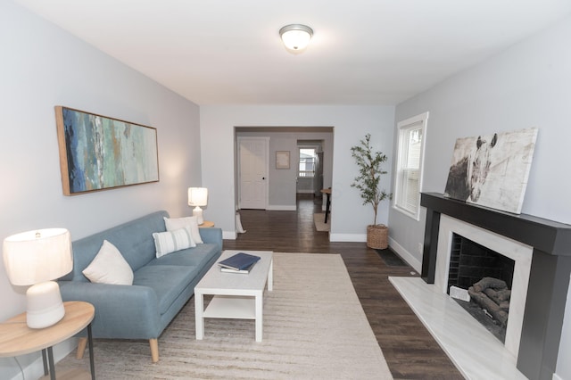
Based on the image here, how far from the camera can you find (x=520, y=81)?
6.69ft

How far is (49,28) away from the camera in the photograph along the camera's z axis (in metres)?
1.88

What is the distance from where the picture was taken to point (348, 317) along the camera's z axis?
2.51 m

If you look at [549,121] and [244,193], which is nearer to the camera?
[549,121]

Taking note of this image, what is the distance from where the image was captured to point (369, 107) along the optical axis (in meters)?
4.62

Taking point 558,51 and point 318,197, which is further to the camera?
point 318,197

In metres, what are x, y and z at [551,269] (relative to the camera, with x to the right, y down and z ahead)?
(1.66, 0.50, 1.63)

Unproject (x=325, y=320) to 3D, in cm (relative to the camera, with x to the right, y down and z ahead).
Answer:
(37, 122, 245)

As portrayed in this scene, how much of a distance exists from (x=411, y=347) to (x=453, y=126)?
2.26m

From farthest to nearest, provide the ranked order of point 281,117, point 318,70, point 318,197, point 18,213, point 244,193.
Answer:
point 318,197, point 244,193, point 281,117, point 318,70, point 18,213

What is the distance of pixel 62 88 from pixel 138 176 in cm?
110

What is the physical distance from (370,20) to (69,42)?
2290mm

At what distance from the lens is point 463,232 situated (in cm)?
262

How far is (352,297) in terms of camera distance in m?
2.87

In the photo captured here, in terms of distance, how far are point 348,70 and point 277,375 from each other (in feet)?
9.33

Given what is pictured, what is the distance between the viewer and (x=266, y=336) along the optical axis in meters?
2.21

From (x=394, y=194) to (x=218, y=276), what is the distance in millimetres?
3402

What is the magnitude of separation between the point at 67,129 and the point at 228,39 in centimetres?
142

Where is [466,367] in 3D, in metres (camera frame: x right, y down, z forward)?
(1.30, 1.27, 1.88)

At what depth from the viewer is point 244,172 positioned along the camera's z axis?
780cm

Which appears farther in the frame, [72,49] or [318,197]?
[318,197]

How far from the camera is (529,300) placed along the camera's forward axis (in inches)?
70.0

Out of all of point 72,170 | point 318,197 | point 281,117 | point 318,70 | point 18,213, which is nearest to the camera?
point 18,213
